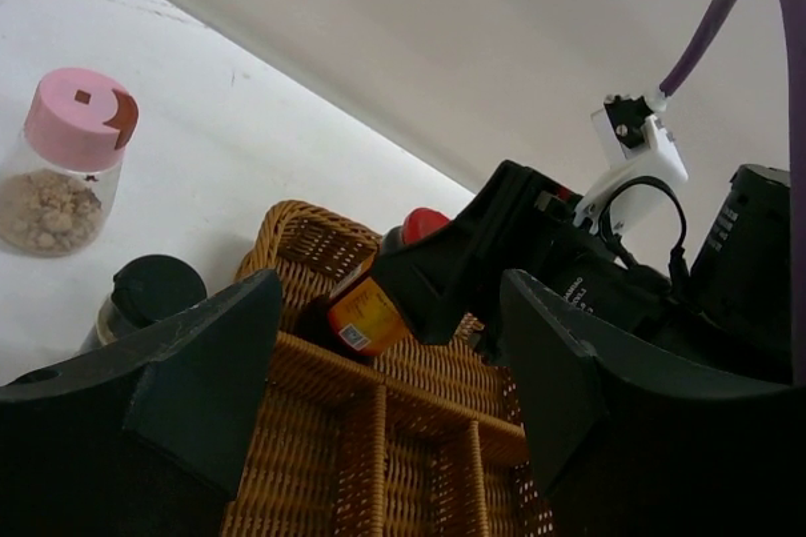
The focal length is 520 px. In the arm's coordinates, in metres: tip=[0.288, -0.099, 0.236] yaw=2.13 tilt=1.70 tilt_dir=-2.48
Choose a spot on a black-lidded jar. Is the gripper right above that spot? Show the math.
Black-lidded jar: pixel (155, 287)
Going straight down, the gripper lands at: (126, 510)
Gap right in the picture ~ -0.044 m (measured parallel to the ground, though from here the point appears right of the landing spot)
Gap up in the picture ~ 0.057 m
Picture right, in the arm's axes = (cos(yaw), sin(yaw)) = (cos(2.13), sin(2.13)) = (-0.531, 0.848)
Picture up, in the arm's axes = (-sin(yaw), cos(yaw)) = (-0.848, -0.531)
Move = gap right * picture right + gap up * picture up = -0.044 * (-0.531, 0.848) + 0.057 * (-0.848, -0.531) = (-0.025, -0.068) m
Target = tip + move = (0.288, -0.099) + (-0.025, -0.068) = (0.263, -0.167) m
Length of the move = sqrt((-0.025)**2 + (-0.068)**2) = 0.072 m
Lined up (within 0.02 m)? 0.072 >= 0.02, so no
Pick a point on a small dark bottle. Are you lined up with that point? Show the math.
Small dark bottle: pixel (353, 323)
Going straight down, the gripper lands at: (126, 510)
Gap right in the picture ~ 0.076 m
Gap up in the picture ~ 0.108 m
Picture right, in the arm's axes = (cos(yaw), sin(yaw)) = (cos(2.13), sin(2.13)) = (-0.531, 0.848)
Picture up, in the arm's axes = (-sin(yaw), cos(yaw)) = (-0.848, -0.531)
Move = gap right * picture right + gap up * picture up = 0.076 * (-0.531, 0.848) + 0.108 * (-0.848, -0.531) = (-0.132, 0.007) m
Target = tip + move = (0.288, -0.099) + (-0.132, 0.007) = (0.156, -0.092) m
Length of the move = sqrt((-0.132)**2 + 0.007**2) = 0.132 m
Lined up (within 0.02 m)? 0.132 >= 0.02, so no
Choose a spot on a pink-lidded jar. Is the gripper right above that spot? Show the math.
Pink-lidded jar: pixel (55, 187)
Going straight down, the gripper lands at: (126, 510)
Gap right in the picture ~ -0.108 m
Gap up in the picture ~ 0.123 m
Picture right, in the arm's axes = (cos(yaw), sin(yaw)) = (cos(2.13), sin(2.13)) = (-0.531, 0.848)
Picture up, in the arm's axes = (-sin(yaw), cos(yaw)) = (-0.848, -0.531)
Move = gap right * picture right + gap up * picture up = -0.108 * (-0.531, 0.848) + 0.123 * (-0.848, -0.531) = (-0.047, -0.157) m
Target = tip + move = (0.288, -0.099) + (-0.047, -0.157) = (0.241, -0.256) m
Length of the move = sqrt((-0.047)**2 + (-0.157)**2) = 0.164 m
Lined up (within 0.02 m)? 0.164 >= 0.02, so no
